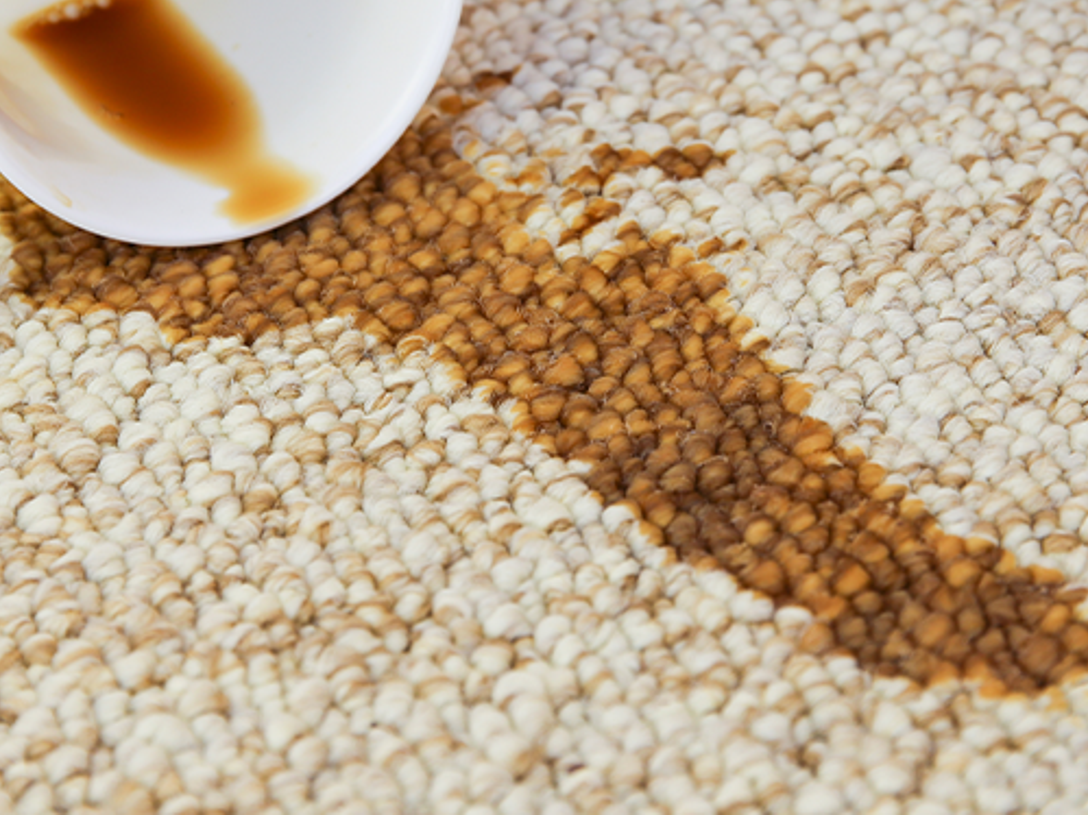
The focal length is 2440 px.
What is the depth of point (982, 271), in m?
0.368
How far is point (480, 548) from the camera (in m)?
0.336
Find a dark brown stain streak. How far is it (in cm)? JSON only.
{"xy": [615, 395], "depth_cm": 35.3}
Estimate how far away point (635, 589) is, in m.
0.331
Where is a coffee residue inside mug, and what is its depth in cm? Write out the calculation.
Pixel: (164, 92)
Opposite edges: (57, 3), (297, 205)
Size in pixels = sqrt((297 - 57)^2 + (205 - 3)^2) = 314 px
True size ≈ 4.8 cm
Distance from the camera = focal length * true size / size in pixels = 2440 * 4.8 / 314 = 37.3 cm
